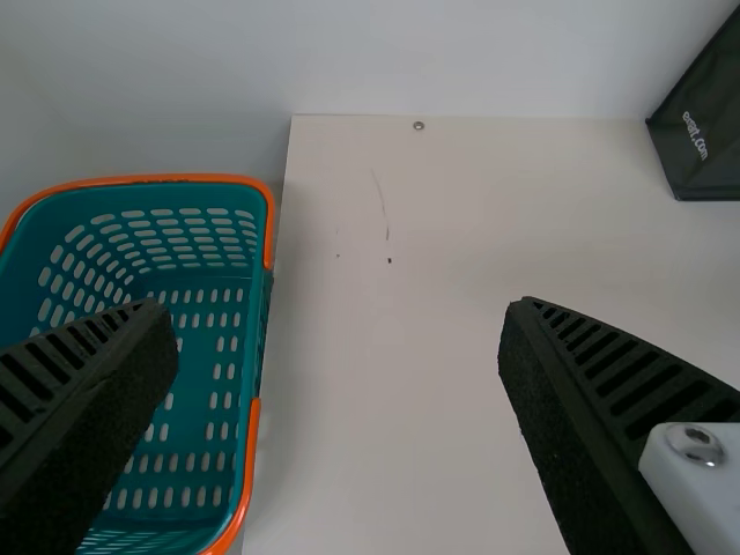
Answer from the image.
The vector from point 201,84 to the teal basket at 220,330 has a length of 12 inches.
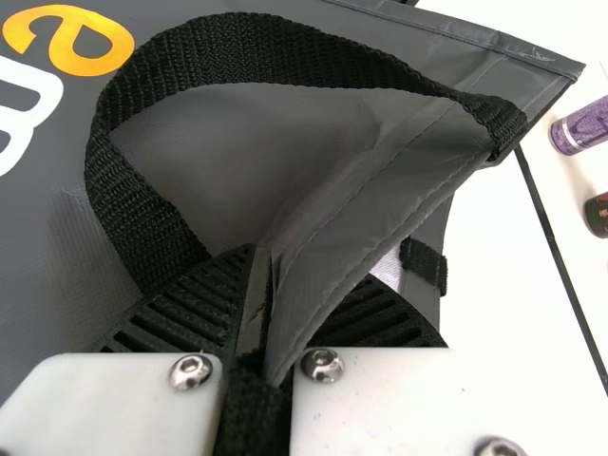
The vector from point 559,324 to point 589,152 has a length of 11 inches.
